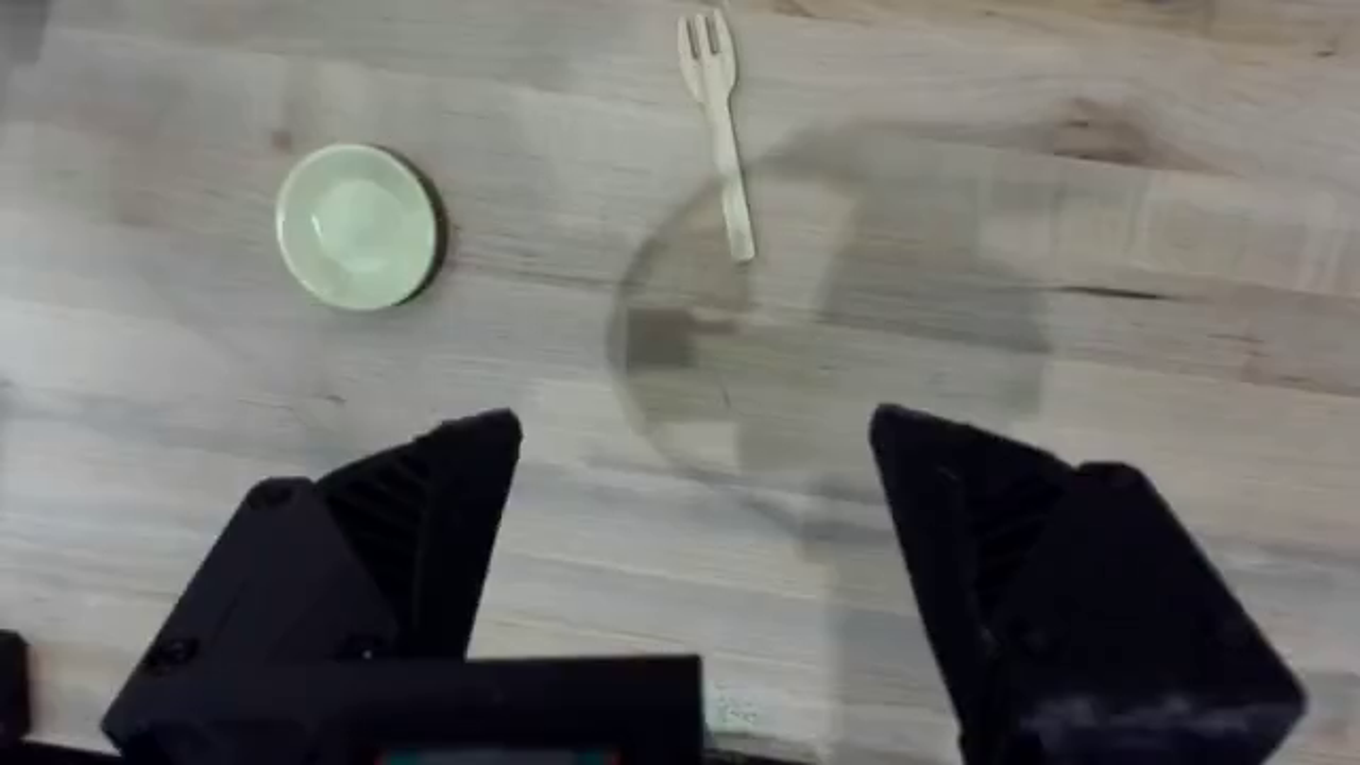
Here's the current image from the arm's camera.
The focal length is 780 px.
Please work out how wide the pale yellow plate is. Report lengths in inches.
3.1

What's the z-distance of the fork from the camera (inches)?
13.9

